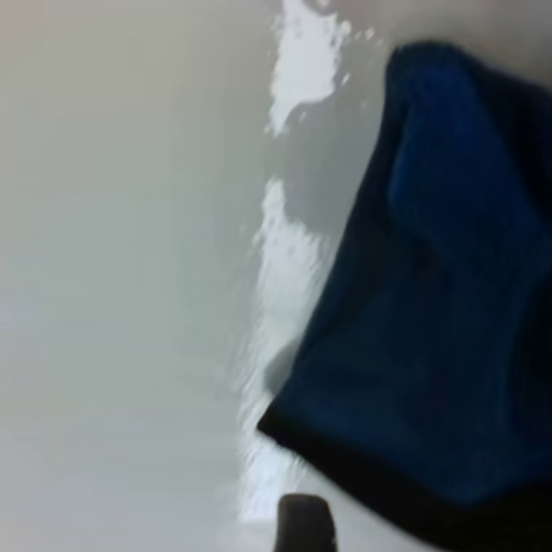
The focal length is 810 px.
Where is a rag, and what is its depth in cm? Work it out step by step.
Position in the image: (482, 309)
Opposite edges: (450, 44), (450, 551)
Apparent size = 551 − 44 = 507 px
Actual size ≈ 13.2 cm
Distance from the camera = focal length × actual size ÷ apparent size = 810 × 13.2 ÷ 507 = 21.1 cm
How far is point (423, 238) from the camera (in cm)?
19.1
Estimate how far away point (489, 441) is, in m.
0.207
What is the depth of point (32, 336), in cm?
23.8
